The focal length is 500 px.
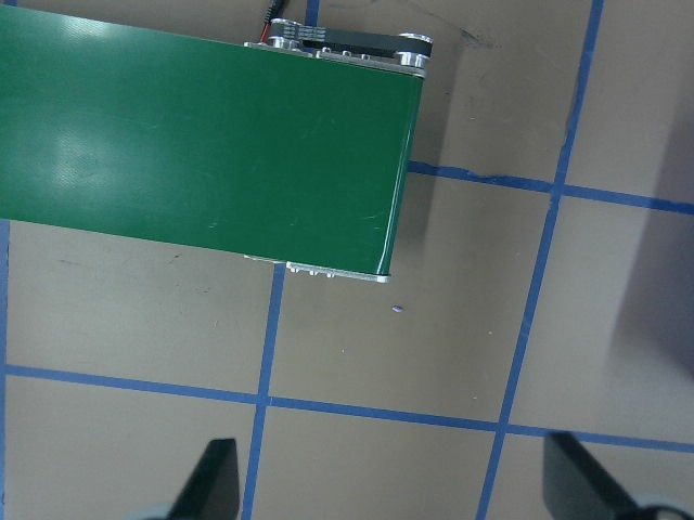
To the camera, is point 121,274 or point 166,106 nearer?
point 166,106

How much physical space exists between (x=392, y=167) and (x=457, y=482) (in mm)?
336

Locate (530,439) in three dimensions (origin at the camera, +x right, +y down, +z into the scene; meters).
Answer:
(0.181, 0.182, 0.505)

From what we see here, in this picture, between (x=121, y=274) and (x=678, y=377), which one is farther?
(x=678, y=377)

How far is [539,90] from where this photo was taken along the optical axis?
1.434ft

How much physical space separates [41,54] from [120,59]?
0.180 ft

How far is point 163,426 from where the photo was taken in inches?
19.06

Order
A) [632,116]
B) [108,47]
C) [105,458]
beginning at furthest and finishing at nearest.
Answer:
[105,458] → [632,116] → [108,47]

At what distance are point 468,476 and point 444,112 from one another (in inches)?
14.13

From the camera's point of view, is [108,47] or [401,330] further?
[401,330]

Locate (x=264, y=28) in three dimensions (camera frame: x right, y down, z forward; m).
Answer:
(-0.072, -0.191, 0.416)

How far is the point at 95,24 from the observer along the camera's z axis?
349mm

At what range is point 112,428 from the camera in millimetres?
482

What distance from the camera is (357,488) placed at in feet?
1.663

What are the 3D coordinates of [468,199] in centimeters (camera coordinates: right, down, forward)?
(10.6, -5.4, 45.3)

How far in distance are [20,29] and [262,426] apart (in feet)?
1.250

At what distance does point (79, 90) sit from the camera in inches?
14.00

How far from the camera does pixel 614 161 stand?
45.3 centimetres

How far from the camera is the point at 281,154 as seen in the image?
1.207 ft

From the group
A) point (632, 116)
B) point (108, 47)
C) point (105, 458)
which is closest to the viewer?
point (108, 47)

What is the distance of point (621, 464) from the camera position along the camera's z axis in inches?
20.30

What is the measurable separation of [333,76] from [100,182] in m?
0.186
